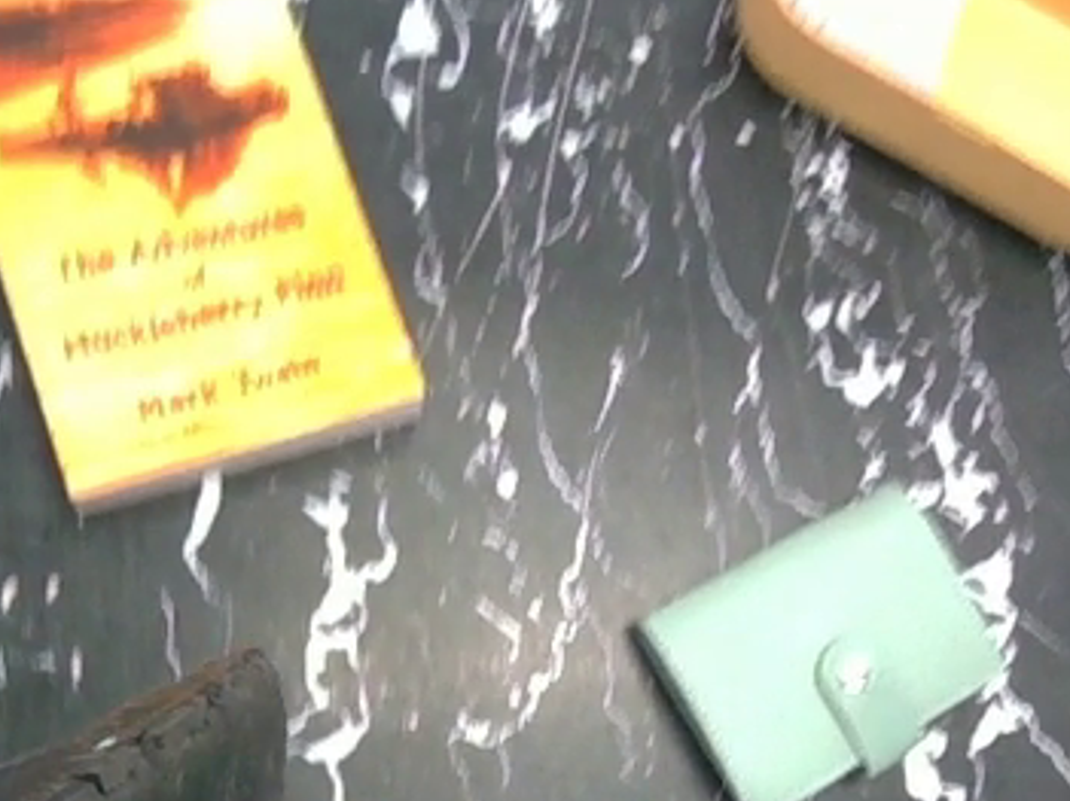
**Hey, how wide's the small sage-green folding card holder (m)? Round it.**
0.10 metres

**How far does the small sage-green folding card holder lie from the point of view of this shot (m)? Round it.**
0.43 metres

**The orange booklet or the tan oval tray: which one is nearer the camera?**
the orange booklet

